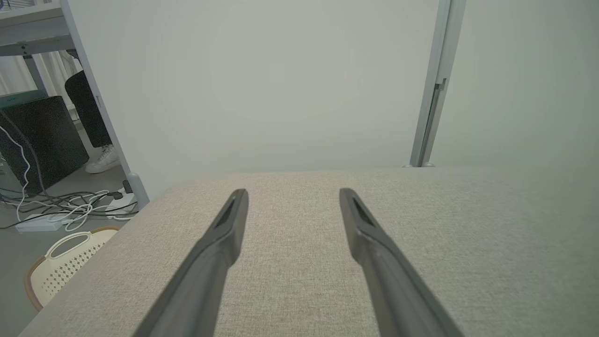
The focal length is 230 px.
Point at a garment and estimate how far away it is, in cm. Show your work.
Pixel: (77, 89)
Opposite edges: (72, 75), (101, 146)
Apparent span = sqrt((101 - 72)^2 + (146 - 75)^2) = 77 px
Actual span ≈ 39.0 cm
Depth = focal length * actual span / apparent span = 230 * 39.0 / 77 = 116.5 cm
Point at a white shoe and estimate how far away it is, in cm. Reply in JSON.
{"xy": [109, 160], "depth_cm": 135.1}
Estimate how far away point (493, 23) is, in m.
0.58
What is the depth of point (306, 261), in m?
0.25
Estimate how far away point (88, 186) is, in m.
1.23
